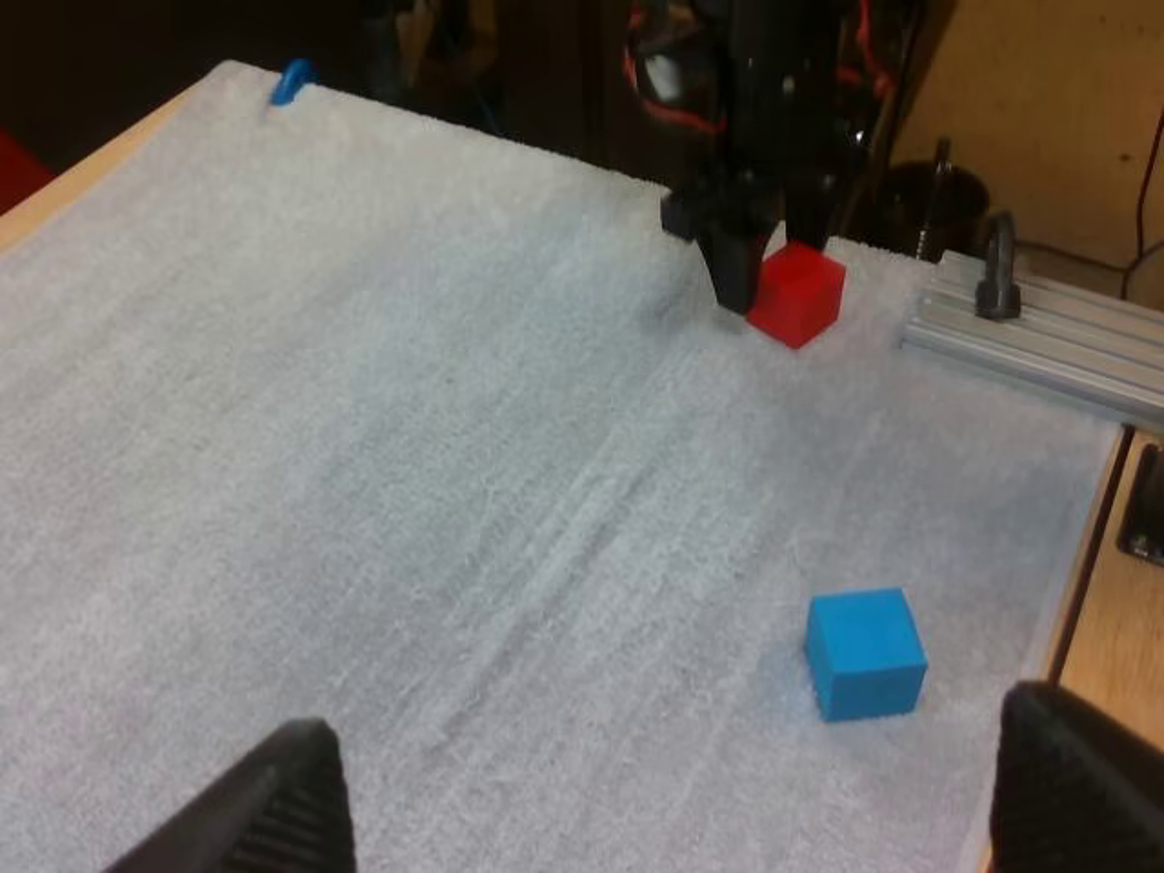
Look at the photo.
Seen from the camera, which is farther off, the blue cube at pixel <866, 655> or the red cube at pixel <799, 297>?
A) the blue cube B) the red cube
B
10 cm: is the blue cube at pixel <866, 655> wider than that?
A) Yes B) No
B
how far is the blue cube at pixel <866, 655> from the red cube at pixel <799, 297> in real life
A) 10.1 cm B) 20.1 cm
B
